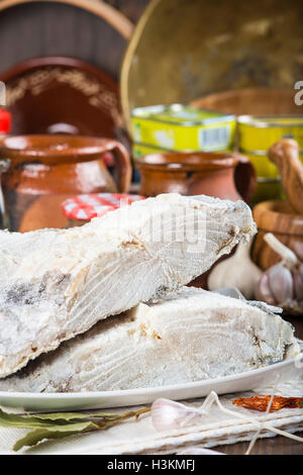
the garlic clove located at (x=172, y=414) width across (centimetres) = 1.8
the garlic bulb located at (x=236, y=272) width across (centimetres) = 4.5
the garlic clove located at (x=172, y=414) max extent (centimetres) = 3.2
the yellow tin can located at (x=183, y=128) real-world length (centimetres) = 11.6
closer to viewer the garlic bulb located at (x=236, y=272) vs the bay leaf located at (x=54, y=433) = bay leaf
true distance the garlic bulb located at (x=236, y=272) to the yellow tin can located at (x=183, y=128) (centimetres) = 27.5
the garlic clove located at (x=172, y=414) distance from lens (centimetres) = 71.5
